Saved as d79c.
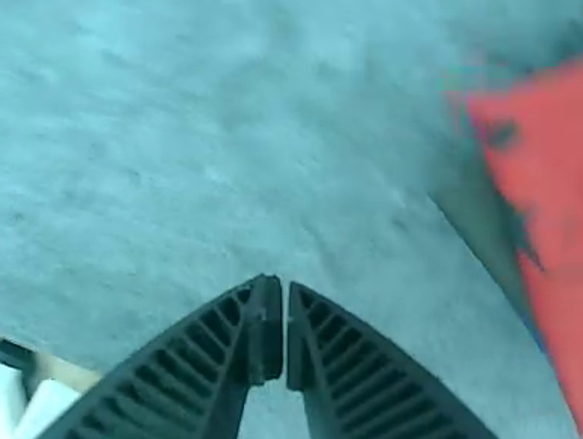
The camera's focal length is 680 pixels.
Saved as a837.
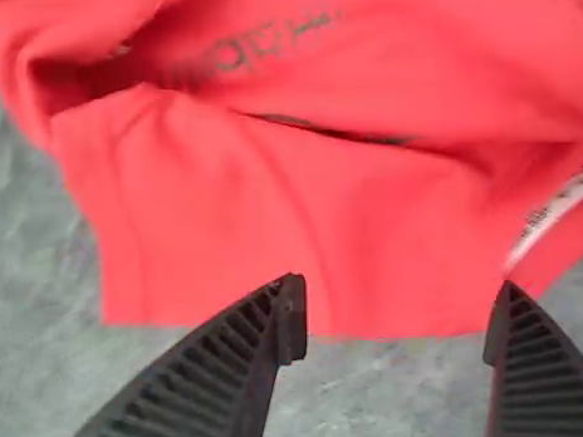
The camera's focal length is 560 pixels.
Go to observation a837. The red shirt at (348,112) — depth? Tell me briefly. It's about 23cm away.
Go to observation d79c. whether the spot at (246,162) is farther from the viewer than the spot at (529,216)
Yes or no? yes
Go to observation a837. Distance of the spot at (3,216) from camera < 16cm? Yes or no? no
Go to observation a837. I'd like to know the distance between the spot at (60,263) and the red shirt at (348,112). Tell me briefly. 14cm
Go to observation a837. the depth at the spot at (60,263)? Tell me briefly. The spot at (60,263) sits about 25cm away.
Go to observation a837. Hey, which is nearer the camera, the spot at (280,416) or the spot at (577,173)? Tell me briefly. That would be the spot at (577,173).
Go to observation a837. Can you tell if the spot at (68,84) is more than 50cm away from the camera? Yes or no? no
